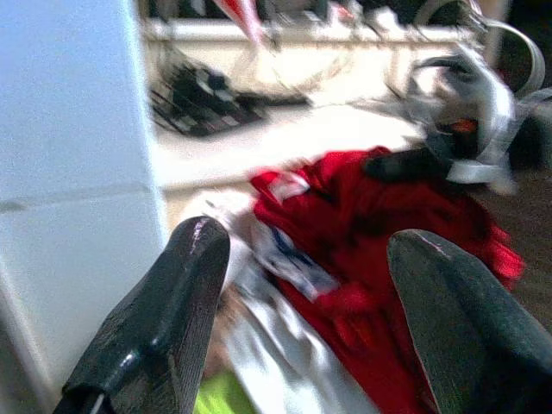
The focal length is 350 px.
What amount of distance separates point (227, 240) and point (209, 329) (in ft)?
0.087

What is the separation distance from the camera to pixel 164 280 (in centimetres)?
6.8

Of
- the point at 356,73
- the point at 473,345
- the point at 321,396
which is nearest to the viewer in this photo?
the point at 473,345

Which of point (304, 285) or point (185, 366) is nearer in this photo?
point (185, 366)

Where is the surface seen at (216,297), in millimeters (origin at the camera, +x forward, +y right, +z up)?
(91, -16, -23)

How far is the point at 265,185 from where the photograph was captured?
14.22 inches

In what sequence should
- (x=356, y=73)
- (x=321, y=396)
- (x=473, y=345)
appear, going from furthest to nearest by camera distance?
(x=356, y=73)
(x=321, y=396)
(x=473, y=345)

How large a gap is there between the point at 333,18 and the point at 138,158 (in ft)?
2.768

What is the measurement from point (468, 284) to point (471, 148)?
24.1 cm

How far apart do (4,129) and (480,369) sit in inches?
12.35

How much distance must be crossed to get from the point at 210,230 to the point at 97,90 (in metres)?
0.236

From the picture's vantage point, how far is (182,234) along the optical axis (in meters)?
0.087

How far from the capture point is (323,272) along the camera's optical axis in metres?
0.308

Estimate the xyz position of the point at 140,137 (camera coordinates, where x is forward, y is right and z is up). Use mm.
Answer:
(297, -118, 58)

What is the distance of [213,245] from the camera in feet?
0.287

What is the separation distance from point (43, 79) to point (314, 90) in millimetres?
864

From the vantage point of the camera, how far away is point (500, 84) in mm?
256

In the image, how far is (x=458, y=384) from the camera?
6.8 cm

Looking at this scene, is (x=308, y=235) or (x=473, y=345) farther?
(x=308, y=235)

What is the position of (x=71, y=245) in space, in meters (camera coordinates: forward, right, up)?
(0.309, -0.184, -0.035)

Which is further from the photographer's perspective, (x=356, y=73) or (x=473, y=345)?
(x=356, y=73)

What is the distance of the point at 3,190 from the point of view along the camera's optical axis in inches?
10.46

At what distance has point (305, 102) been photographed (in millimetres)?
995
